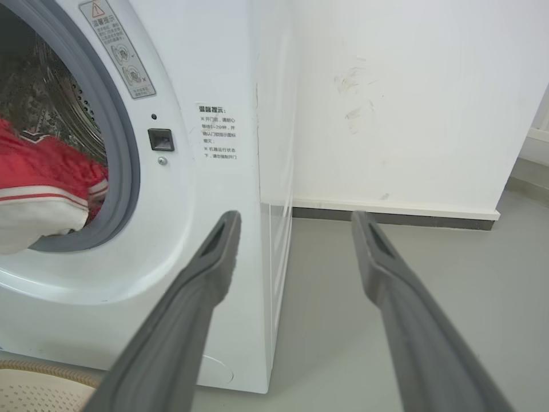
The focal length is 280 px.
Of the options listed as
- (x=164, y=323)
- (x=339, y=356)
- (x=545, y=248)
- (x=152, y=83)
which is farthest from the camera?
(x=545, y=248)

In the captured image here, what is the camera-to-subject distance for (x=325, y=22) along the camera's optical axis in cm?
69.0

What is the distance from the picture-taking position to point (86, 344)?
48.9 cm

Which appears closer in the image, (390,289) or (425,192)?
(390,289)

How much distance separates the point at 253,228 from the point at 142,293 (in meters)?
0.20

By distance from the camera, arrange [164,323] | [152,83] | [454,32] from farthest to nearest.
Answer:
1. [454,32]
2. [152,83]
3. [164,323]

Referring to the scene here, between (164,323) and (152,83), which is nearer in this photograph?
(164,323)

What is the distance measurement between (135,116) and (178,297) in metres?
0.25

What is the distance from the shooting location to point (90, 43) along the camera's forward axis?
9.67 inches

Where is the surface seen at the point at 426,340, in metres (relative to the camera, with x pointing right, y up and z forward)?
(0.035, -0.031, 0.063)

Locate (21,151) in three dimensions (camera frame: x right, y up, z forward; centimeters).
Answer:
(-26.4, 5.7, 29.9)

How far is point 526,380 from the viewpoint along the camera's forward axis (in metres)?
0.51

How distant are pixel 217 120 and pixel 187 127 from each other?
0.095 ft

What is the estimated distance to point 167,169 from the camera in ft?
0.98

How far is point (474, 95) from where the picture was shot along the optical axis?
0.71 metres

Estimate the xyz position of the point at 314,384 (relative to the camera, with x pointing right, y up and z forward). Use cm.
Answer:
(7.7, -34.4, 53.5)

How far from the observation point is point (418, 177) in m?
0.85

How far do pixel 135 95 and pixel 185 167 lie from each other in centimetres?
7.8

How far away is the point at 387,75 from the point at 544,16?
1.250ft

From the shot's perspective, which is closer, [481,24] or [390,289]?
[390,289]

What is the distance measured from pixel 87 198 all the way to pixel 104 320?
200mm

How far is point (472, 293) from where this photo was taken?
70.2cm

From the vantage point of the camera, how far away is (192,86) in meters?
0.23
